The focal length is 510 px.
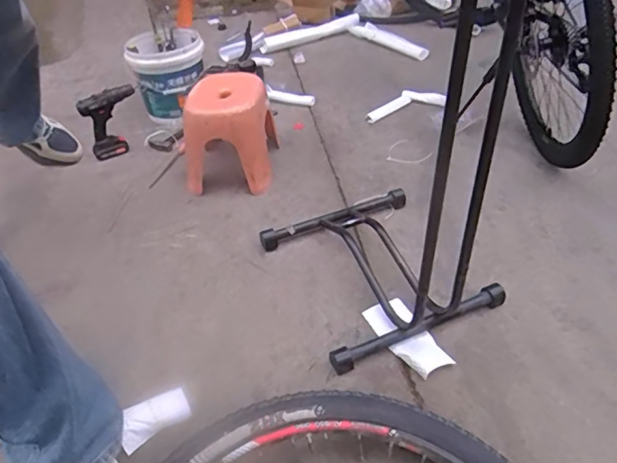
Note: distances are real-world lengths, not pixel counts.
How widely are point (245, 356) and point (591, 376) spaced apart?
0.651 metres

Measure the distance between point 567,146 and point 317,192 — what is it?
2.225 feet

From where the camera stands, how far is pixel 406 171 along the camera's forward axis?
1479 millimetres

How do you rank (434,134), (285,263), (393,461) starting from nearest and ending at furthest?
(393,461), (285,263), (434,134)

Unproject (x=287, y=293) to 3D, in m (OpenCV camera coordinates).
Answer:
(-0.046, 0.138, 1.131)

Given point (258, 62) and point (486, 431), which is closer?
point (486, 431)

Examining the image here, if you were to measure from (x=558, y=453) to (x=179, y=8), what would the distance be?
2611 millimetres

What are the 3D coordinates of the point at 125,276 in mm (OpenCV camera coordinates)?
(-442, 109, 1230)

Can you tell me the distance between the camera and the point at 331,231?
124.5 cm

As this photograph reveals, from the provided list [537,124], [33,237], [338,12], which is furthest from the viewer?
[338,12]

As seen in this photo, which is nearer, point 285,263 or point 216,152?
point 285,263

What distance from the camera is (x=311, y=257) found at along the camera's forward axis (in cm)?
123.0

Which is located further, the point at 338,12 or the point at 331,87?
the point at 338,12

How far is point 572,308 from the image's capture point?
1.064 meters

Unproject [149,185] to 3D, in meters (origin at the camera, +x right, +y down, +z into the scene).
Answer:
(-0.471, -0.136, 1.511)

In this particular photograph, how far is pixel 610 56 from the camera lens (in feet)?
3.434

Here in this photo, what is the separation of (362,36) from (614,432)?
1893mm

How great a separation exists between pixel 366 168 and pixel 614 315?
0.747 m

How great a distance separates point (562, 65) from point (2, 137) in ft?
4.587

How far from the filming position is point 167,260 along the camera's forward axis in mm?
1253

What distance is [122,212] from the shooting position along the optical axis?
141.8cm

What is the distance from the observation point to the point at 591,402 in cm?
89.9

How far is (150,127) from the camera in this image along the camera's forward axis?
1.764 meters
